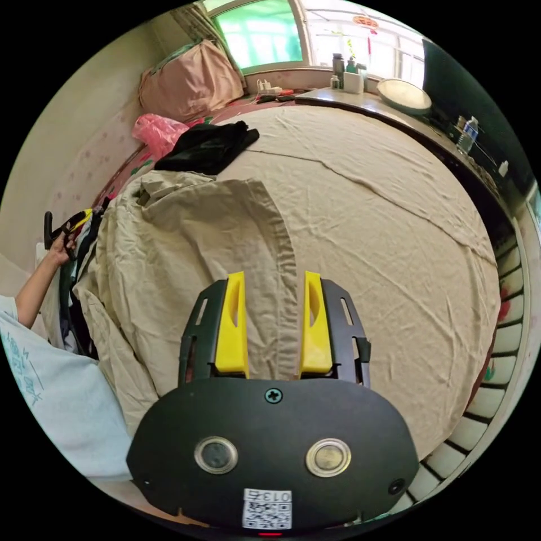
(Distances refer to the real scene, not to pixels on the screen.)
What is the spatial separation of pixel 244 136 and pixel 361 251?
1.442ft

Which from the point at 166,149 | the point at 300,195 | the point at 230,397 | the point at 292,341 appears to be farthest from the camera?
the point at 166,149

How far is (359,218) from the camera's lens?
254 mm

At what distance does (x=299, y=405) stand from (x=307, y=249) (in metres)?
0.228

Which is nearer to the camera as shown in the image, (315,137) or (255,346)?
(255,346)

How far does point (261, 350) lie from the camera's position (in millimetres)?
208

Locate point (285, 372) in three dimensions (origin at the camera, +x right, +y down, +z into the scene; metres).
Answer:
(0.020, 0.137, 0.195)

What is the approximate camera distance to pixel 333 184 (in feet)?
0.940

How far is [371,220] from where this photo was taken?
0.249 meters

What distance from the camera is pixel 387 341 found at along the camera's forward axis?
184mm

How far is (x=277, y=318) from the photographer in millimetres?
217

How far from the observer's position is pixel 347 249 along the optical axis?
0.239 m

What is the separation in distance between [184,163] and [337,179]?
16.79 inches

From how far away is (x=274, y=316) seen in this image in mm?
218

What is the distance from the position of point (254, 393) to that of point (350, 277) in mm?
221

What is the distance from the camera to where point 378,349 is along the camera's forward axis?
0.182m

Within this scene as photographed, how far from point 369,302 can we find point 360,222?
144 mm

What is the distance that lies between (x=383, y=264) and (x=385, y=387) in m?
0.197

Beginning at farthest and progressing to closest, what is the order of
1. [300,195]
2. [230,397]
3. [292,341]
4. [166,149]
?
1. [166,149]
2. [300,195]
3. [292,341]
4. [230,397]

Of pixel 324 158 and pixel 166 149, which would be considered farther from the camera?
pixel 166 149

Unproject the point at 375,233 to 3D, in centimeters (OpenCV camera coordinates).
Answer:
(18.7, -7.4, 24.1)

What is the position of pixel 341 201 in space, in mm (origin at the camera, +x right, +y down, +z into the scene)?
(137, -142, 271)
